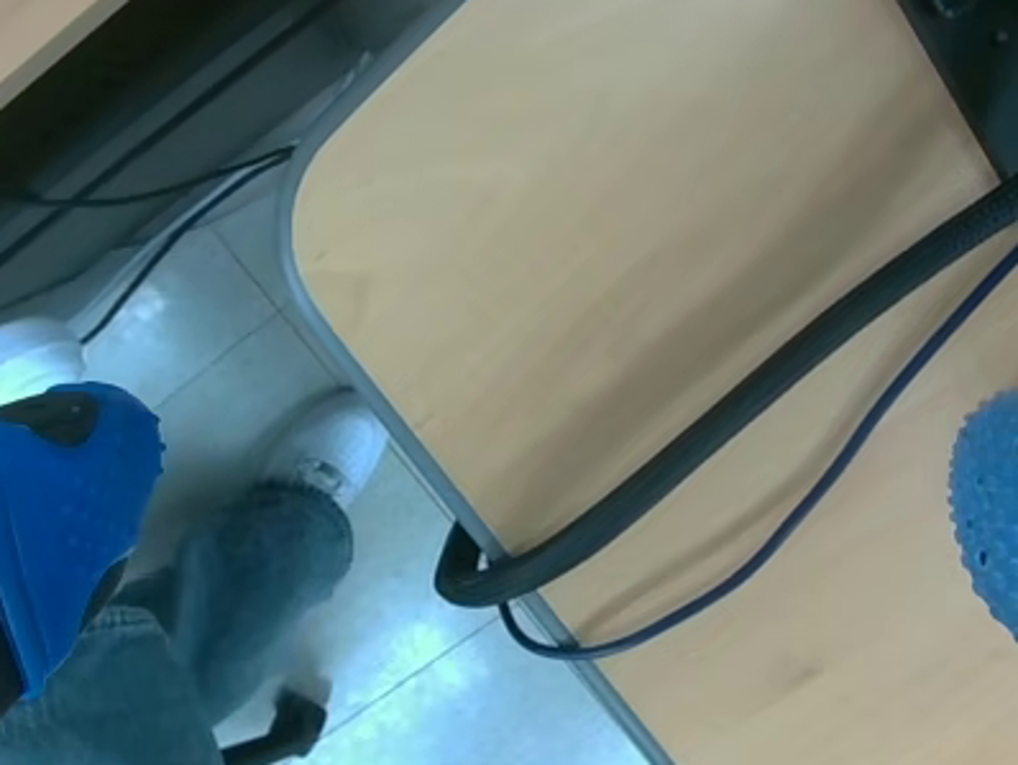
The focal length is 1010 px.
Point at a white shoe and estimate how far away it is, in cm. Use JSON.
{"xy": [333, 446], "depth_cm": 114.5}
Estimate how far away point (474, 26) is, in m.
0.357
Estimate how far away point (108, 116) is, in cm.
52.1
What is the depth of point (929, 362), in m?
0.389
